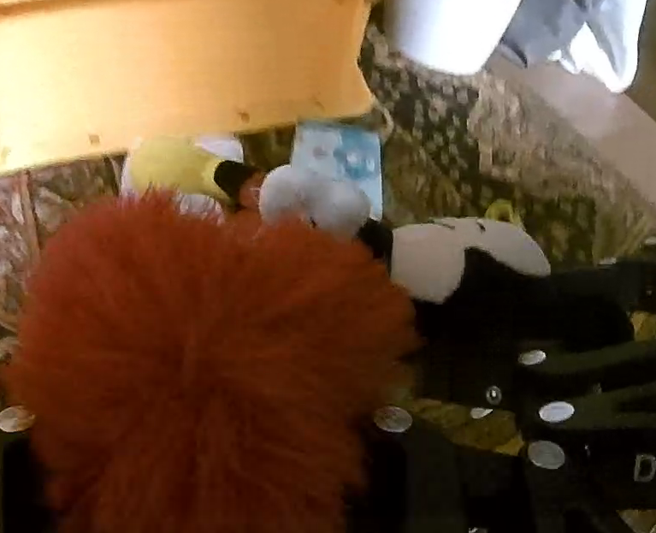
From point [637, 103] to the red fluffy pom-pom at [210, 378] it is 648 millimetres.
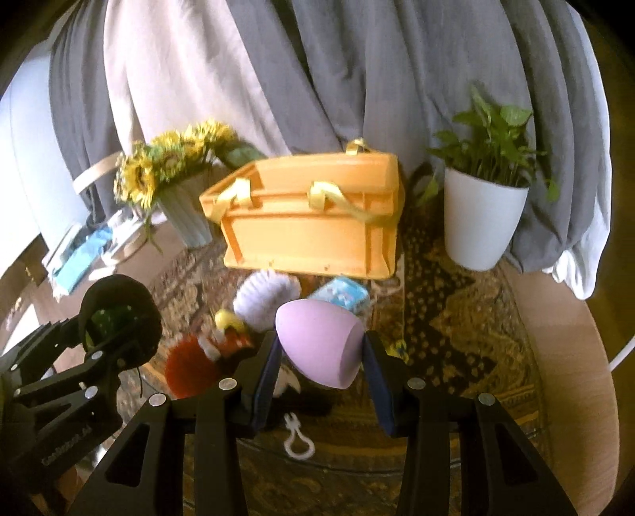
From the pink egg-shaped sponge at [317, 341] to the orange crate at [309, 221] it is 245 millimetres.
